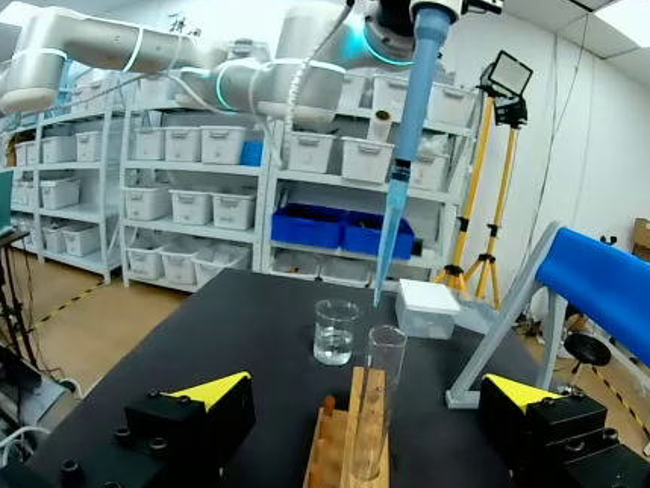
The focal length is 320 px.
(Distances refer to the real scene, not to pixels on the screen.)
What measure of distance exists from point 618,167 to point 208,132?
3.39 metres

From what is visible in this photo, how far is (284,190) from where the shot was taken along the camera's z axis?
2320mm

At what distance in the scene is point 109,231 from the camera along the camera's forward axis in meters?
2.37

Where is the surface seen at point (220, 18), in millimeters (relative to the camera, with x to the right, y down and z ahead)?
(-965, -1928, 2146)

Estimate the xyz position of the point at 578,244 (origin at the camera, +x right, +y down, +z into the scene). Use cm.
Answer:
(25.7, -0.4, 25.3)

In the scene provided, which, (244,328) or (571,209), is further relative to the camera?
(571,209)

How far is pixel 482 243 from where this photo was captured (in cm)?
228.2

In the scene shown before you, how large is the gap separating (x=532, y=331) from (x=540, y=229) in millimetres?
858

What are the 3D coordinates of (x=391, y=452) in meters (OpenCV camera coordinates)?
(0.067, 0.230, 0.294)

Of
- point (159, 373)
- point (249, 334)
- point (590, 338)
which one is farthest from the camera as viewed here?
point (590, 338)

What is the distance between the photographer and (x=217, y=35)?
2.19m

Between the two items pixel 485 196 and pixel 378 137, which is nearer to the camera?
pixel 378 137

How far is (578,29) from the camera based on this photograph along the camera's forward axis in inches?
60.70

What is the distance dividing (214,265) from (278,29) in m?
1.87

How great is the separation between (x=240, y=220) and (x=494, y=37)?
2.40 metres

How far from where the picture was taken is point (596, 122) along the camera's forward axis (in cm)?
190.9

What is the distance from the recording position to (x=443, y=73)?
6.750ft

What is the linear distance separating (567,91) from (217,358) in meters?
3.00

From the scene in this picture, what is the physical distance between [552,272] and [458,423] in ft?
0.74

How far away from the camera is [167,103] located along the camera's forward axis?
184.3 cm

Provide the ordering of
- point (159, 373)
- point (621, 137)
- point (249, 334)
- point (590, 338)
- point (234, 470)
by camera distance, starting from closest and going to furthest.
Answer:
point (234, 470)
point (159, 373)
point (249, 334)
point (590, 338)
point (621, 137)

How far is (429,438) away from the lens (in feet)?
1.03
